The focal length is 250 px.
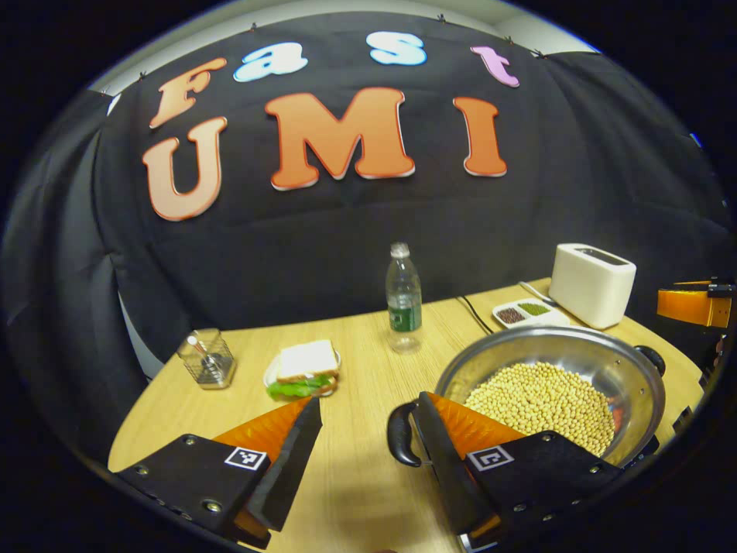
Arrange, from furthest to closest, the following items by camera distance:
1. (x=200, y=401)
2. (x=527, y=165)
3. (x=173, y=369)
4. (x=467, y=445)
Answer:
1. (x=527, y=165)
2. (x=173, y=369)
3. (x=200, y=401)
4. (x=467, y=445)

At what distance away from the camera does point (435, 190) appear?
0.547m

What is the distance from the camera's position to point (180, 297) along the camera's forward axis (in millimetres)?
632

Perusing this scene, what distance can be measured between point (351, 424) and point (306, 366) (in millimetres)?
129

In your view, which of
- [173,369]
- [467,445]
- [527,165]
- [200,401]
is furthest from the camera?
[527,165]

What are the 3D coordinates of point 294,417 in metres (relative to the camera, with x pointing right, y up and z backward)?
(-0.040, -0.087, -0.110)

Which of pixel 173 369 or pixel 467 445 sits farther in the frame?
pixel 173 369

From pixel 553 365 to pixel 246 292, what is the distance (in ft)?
2.398

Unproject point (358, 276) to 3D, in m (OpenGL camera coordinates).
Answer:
(-0.027, -0.001, -0.633)

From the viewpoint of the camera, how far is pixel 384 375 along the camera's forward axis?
37.9cm

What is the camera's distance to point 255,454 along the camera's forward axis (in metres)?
0.066

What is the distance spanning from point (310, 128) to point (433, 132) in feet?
0.944

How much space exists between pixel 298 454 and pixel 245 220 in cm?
61.5

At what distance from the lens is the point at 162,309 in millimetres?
591

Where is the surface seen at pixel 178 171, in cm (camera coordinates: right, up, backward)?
(-53.1, 33.8, -48.0)

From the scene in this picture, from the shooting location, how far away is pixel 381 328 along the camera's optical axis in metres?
0.530

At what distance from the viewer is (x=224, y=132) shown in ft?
1.499

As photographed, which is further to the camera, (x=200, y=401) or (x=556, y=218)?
(x=556, y=218)

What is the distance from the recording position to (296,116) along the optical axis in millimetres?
452

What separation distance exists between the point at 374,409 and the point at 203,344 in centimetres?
32.8

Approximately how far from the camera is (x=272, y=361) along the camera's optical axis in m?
0.432

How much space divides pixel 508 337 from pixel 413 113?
0.560 m
